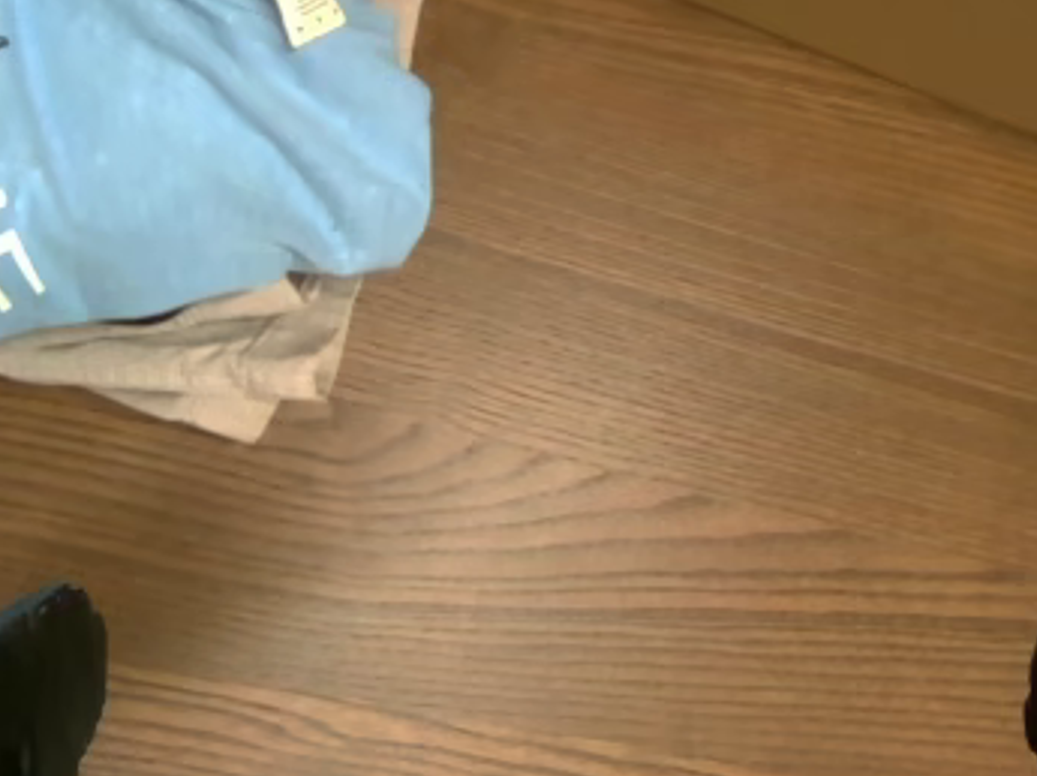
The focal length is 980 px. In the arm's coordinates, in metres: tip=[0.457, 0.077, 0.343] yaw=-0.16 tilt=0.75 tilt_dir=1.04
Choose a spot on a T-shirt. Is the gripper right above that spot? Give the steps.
T-shirt: pixel (58, 79)
Going straight down, the gripper lands at: (305, 546)
Offset right in the image ≈ -0.097 m
Offset up in the image ≈ 0.149 m
Image right, in the arm's axes = (cos(yaw), sin(yaw)) = (cos(-0.16), sin(-0.16)) = (0.987, -0.159)
Image up, in the arm's axes = (-sin(yaw), cos(yaw)) = (0.159, 0.987)
Move = offset right · image right + offset up · image up = -0.097 · (0.987, -0.159) + 0.149 · (0.159, 0.987) = (-0.072, 0.162) m
New position = tip + move = (0.457, 0.077) + (-0.072, 0.162) = (0.385, 0.239) m
Length of the move = √((-0.072)² + 0.162²) = 0.177 m
Lined up (within 0.02 m)? 0.177 ≥ 0.02, so no
